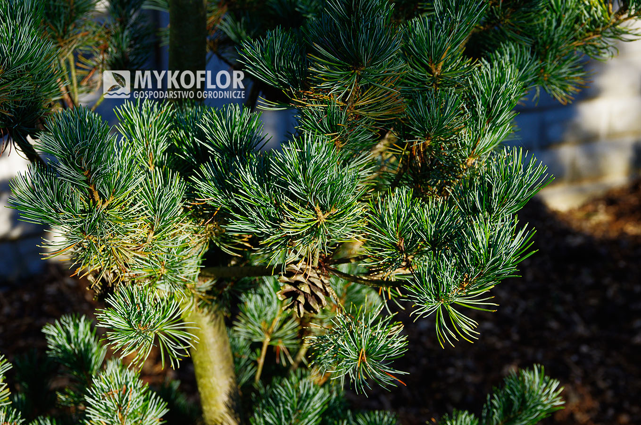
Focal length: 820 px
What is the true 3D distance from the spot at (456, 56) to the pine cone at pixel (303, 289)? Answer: around 10.5 inches
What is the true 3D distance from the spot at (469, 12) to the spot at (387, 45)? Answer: around 3.9 inches
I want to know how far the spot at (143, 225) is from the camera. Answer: around 30.4 inches
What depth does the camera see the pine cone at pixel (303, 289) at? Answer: around 30.7 inches
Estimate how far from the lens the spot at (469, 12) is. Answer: around 30.4 inches
